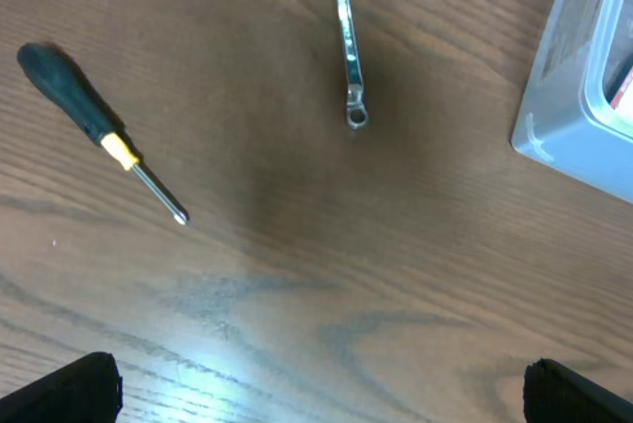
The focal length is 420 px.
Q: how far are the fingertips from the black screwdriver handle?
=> roughly 0.275 meters
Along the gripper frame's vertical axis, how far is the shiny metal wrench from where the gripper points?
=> 0.018 meters up
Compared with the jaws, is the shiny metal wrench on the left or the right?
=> right
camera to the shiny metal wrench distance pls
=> roughly 0.298 meters
